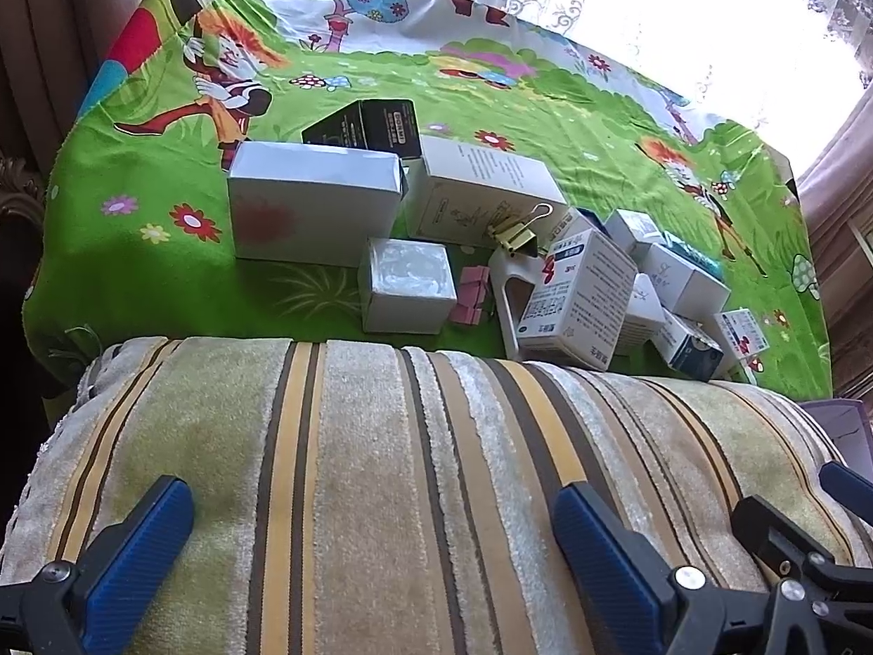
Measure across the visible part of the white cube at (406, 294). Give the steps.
Real span ≈ 5.0 cm
Endpoints: (406, 333), (408, 241)
Apparent span = sqrt((408 - 406)^2 + (333 - 241)^2) = 92 px
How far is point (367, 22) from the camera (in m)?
0.486
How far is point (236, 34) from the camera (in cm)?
35.8
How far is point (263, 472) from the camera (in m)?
0.114
